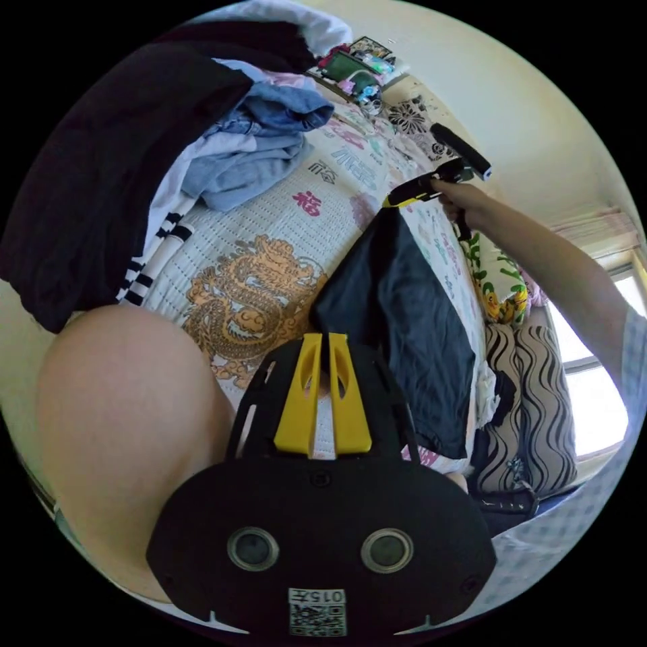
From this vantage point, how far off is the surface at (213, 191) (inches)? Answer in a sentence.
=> The range from the camera to the surface at (213, 191) is 6.0 in.
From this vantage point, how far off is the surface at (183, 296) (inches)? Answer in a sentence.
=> The range from the camera to the surface at (183, 296) is 6.1 in.
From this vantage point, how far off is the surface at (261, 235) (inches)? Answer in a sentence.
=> The range from the camera to the surface at (261, 235) is 8.6 in.
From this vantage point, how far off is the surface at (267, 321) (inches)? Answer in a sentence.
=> The range from the camera to the surface at (267, 321) is 8.2 in.
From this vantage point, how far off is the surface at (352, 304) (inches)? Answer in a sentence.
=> The range from the camera to the surface at (352, 304) is 11.0 in.
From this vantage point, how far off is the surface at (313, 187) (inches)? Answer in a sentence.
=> The range from the camera to the surface at (313, 187) is 11.5 in.
